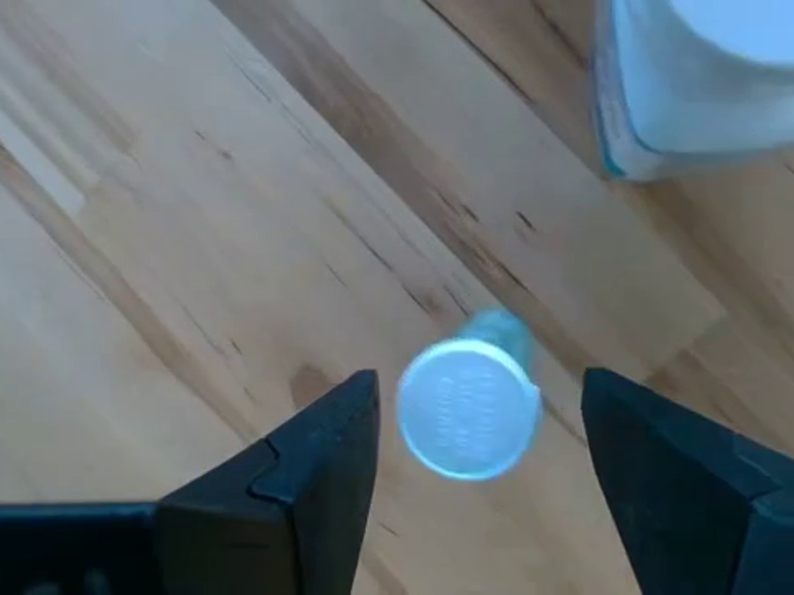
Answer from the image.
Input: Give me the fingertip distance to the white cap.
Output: 10 millimeters
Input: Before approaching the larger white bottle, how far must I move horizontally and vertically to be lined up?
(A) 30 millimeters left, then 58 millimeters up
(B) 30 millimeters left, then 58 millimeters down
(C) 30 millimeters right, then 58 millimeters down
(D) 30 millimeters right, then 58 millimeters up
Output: D
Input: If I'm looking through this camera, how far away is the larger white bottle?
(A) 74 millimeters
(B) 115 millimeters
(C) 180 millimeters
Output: A
